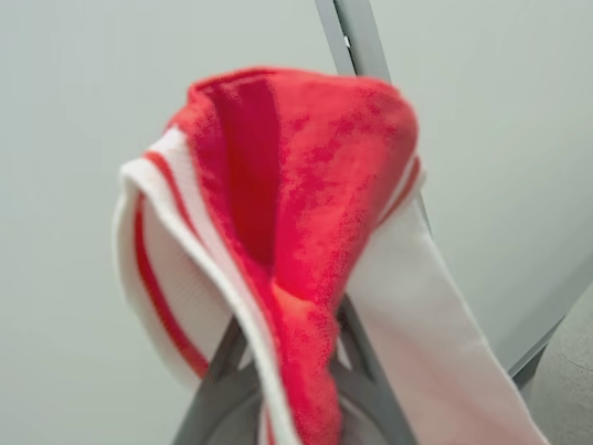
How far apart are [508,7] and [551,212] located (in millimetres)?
358

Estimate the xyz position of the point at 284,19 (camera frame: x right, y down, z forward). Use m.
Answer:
(-0.013, -0.232, 0.637)

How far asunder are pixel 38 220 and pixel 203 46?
0.809 feet

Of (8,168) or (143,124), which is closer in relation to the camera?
(8,168)

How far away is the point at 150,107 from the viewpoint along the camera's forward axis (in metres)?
0.544

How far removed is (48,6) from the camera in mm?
484

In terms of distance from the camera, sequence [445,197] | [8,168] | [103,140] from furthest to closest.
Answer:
[445,197], [103,140], [8,168]

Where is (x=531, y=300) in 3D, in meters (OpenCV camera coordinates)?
(0.421, 0.140, 0.962)

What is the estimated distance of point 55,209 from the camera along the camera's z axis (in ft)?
1.607

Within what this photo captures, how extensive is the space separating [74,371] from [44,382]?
0.028 m

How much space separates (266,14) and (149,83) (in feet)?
0.549

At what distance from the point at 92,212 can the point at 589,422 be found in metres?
0.517

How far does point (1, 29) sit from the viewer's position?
1.512 ft

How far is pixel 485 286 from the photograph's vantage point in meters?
0.881

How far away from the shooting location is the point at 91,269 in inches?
20.07

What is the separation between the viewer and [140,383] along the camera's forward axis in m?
0.540

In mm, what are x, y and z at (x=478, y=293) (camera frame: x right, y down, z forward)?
(294, 114, 868)

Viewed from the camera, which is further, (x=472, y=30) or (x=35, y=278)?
(x=472, y=30)

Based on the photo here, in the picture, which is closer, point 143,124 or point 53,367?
point 53,367

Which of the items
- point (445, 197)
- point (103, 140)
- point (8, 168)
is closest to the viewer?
point (8, 168)

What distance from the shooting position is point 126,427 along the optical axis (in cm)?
53.0

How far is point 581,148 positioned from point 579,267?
227 mm

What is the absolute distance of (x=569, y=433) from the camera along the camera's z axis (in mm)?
528
